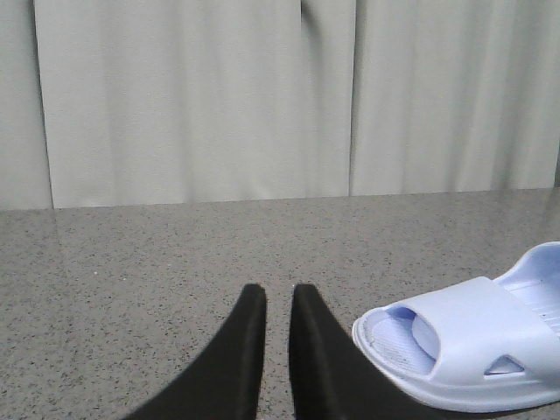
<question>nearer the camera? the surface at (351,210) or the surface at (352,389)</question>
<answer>The surface at (352,389)</answer>
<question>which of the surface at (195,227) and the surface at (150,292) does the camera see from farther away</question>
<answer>The surface at (195,227)</answer>
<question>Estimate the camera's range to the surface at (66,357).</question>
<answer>32.9 cm</answer>
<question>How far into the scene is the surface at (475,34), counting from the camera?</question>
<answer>67.1 cm</answer>
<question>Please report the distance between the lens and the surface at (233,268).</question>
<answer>46.2 cm</answer>
